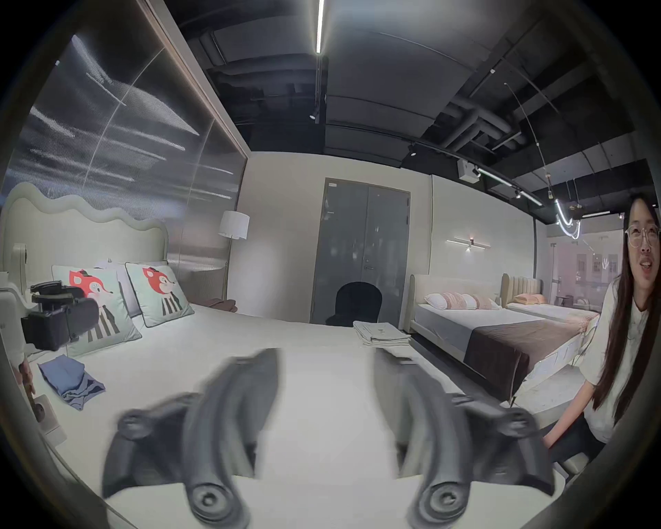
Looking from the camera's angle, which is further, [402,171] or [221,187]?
[402,171]

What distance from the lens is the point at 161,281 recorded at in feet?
3.005

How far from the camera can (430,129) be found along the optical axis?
2766mm

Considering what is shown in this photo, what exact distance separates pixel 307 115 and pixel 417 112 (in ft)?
7.054

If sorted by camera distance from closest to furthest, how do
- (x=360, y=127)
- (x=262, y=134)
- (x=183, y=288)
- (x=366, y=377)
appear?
1. (x=366, y=377)
2. (x=183, y=288)
3. (x=360, y=127)
4. (x=262, y=134)

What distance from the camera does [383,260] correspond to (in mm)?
3009

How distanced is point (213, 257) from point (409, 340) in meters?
2.497

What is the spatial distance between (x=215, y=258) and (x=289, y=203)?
1.371m

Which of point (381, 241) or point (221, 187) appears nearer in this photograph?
point (221, 187)

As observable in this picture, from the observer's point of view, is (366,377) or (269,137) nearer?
(366,377)

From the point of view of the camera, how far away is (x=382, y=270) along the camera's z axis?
118.57 inches

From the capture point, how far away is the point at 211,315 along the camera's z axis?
1.141 metres

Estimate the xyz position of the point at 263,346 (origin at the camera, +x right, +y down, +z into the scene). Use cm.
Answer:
(-32.4, 39.4, 86.2)

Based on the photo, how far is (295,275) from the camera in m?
2.913

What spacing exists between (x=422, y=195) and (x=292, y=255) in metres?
2.438

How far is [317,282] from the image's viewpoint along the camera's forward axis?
2942mm

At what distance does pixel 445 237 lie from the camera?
3043mm

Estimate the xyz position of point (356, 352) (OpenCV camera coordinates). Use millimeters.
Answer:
(132, 443, 926)

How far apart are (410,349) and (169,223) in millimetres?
2191

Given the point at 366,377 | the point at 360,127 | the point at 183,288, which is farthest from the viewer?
the point at 360,127

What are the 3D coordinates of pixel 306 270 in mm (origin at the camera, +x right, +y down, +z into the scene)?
(-364, 70, 2924)

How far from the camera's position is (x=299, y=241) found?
291.6cm

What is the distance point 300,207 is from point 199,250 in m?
1.601
